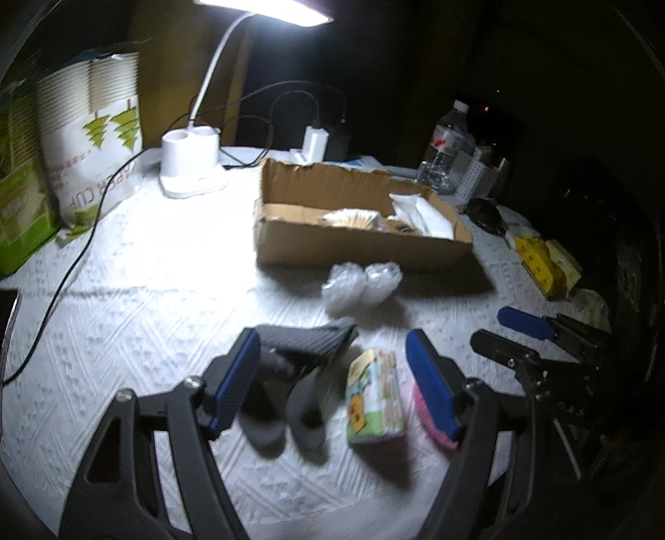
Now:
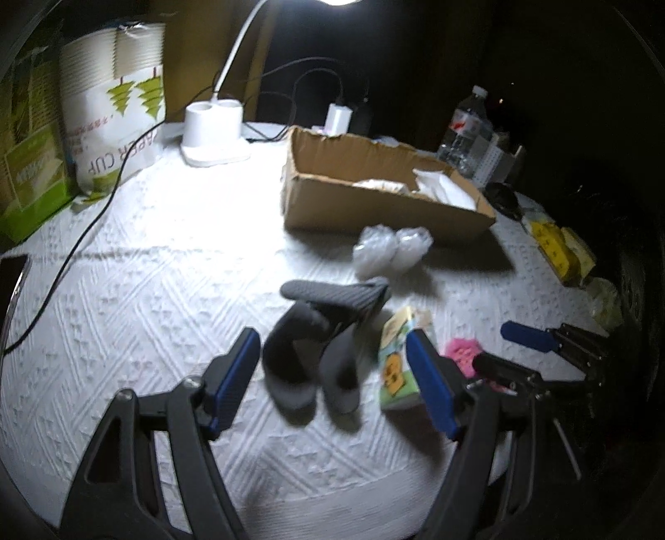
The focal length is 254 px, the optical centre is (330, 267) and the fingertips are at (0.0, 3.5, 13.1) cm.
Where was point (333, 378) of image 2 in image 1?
[299, 418]
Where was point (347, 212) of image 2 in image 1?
[316, 249]
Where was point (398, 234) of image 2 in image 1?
[367, 270]
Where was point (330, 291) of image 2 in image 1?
[294, 337]
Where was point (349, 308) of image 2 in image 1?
[312, 354]
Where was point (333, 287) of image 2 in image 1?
[298, 332]
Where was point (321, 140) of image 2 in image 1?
[294, 170]
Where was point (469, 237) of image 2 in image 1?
[445, 263]
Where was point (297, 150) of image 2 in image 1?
[270, 181]
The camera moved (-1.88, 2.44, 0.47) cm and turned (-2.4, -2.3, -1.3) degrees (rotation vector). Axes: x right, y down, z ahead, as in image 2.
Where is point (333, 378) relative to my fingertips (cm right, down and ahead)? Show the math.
Match in image 1: (299, 418)
Lens distortion: too large to triangulate
Estimated depth ≈ 14.4 cm
Right of the camera ≈ 0.2 cm
Down from the camera ≈ 6.8 cm
Offset = (right, down, depth) − fingertips = (0.2, 6.8, 14.4) − (0.0, 3.5, 13.1) = (0.2, 3.3, 1.3) cm
Would the fingertips close on that exact spot? no
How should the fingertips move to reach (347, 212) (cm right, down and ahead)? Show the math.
Match in image 1: (316, 249)
Lens distortion: small
Corrected for the turn = (316, 249) rotated by (2.4, 2.3, 1.3) degrees = (327, 238)
Shift in y = 238 − 212 = 26 px
Pixels from centre = 238 − 267 = -29 px
Depth = (focal length × move down − pixels from centre × move ahead) ÷ shift = (254 × 2.44 − (-29) × 0.47) ÷ 26 = (619.76 − (-13.63)) ÷ 26 = 633.39 ÷ 26 = 24.4 cm
Right of the camera = (x − centre x) × depth ÷ focal length = (347 − 330) × 24.4 ÷ 254 = 1.6 cm
Down from the camera = (y − centre y) × depth ÷ focal length = (212 − 267) × 24.4 ÷ 254 = -5.3 cm
Offset = (right, down, depth) − fingertips = (1.6, -5.3, 24.4) − (0.0, 3.5, 13.1) = (1.6, -8.8, 11.3) cm
Would the fingertips close on that exact spot? no
